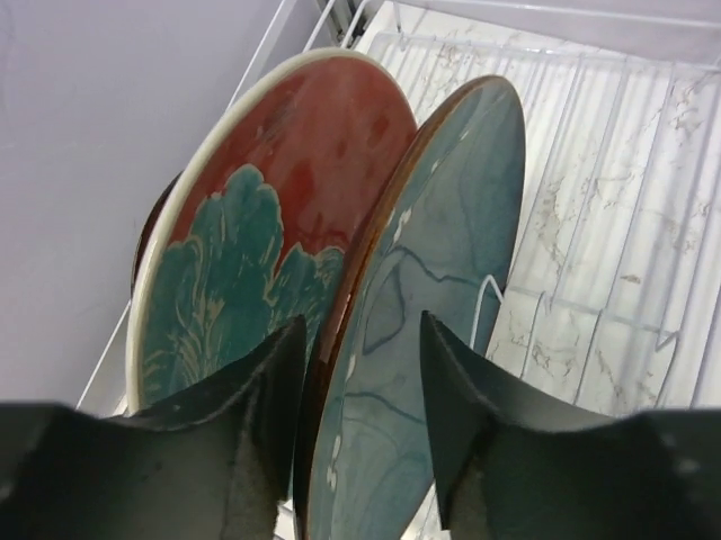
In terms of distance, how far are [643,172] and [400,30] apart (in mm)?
244

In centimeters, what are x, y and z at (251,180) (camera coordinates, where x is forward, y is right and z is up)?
(16.0, -4.2, 3.3)

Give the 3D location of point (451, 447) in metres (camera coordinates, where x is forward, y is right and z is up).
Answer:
(0.096, 0.018, -0.038)

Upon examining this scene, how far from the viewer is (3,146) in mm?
252

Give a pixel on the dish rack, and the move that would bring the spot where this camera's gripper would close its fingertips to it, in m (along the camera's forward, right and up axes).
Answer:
[587,225], offset (0.162, 0.158, 0.051)

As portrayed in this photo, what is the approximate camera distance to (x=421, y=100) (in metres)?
0.378

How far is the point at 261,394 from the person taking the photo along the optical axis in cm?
9.1

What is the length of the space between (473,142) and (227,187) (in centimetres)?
9.2

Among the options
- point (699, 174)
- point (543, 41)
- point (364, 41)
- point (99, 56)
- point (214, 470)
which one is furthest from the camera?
point (364, 41)

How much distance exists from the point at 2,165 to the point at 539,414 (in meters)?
0.316

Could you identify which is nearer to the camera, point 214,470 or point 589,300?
point 214,470

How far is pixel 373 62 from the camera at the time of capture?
18.8cm

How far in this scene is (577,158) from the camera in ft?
1.076

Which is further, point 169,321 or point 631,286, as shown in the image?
point 631,286

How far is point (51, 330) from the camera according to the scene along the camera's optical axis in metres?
0.323

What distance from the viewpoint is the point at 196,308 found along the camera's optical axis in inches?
5.91

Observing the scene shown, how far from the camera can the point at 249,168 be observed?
155 mm

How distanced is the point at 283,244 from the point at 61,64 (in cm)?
19.4
